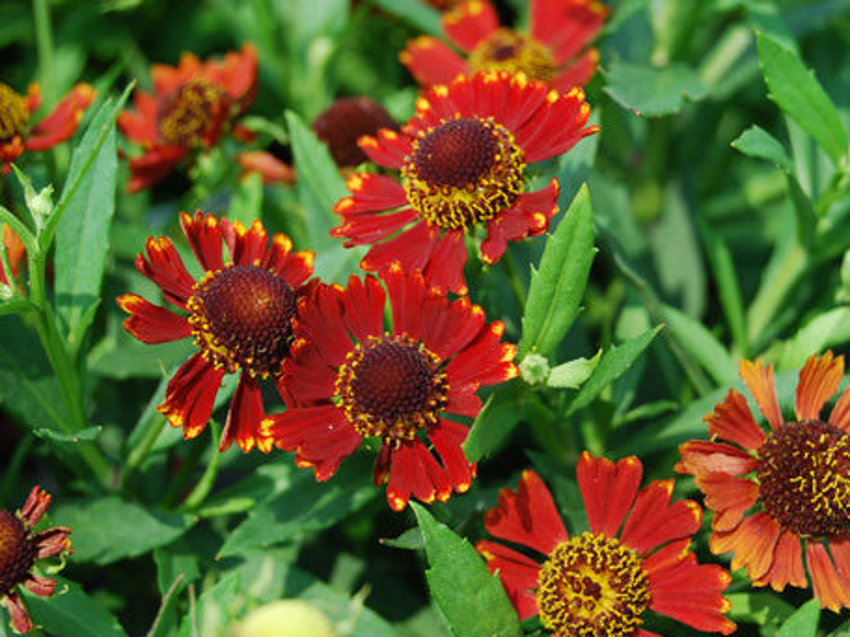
(1) What gripper opening do I need for the flower disc florets seen at (x=463, y=172)? A rough figure will do. Answer in a sentence.
Solution: I'd put it at 22 millimetres.
(2) What depth would a depth sensor at the camera report for the flower disc florets seen at (x=463, y=172)? A rough figure will do. Tell me briefly.
Solution: 277 millimetres.
(3) Looking at the green leaf seen at (x=86, y=220), how wide is it? A rough figure will do. Tell me briefly.
Solution: Around 12 millimetres across.
